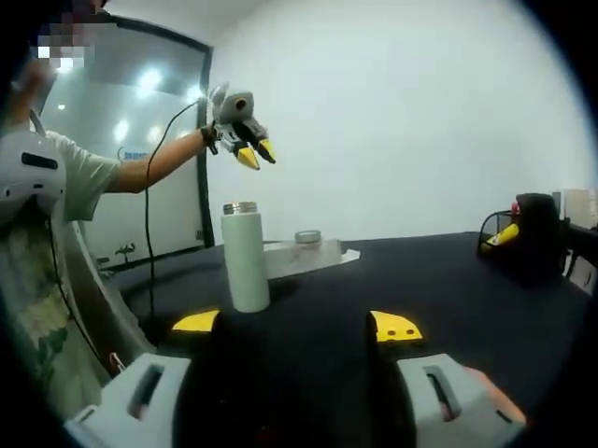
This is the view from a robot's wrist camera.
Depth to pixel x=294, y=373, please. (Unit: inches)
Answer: About 5.6 inches
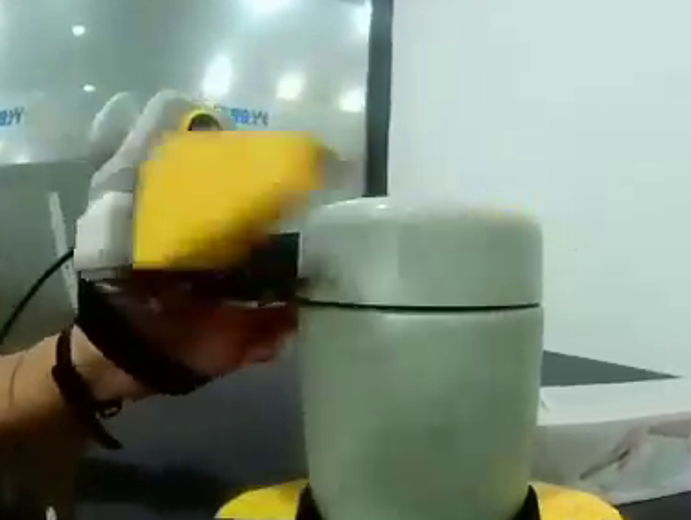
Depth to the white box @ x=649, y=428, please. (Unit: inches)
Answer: About 6.3 inches
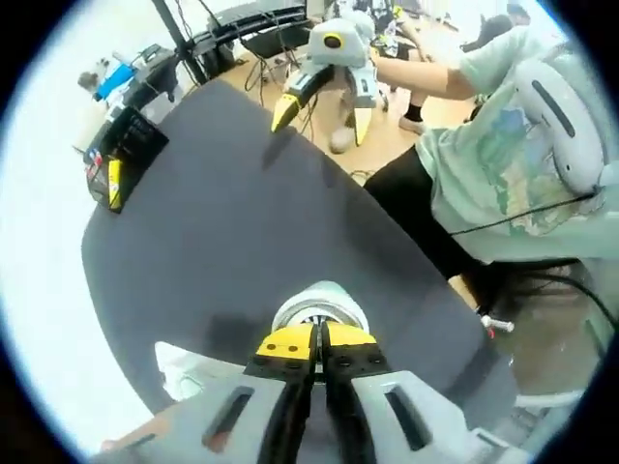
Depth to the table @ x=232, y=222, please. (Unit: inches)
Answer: About 11.5 inches
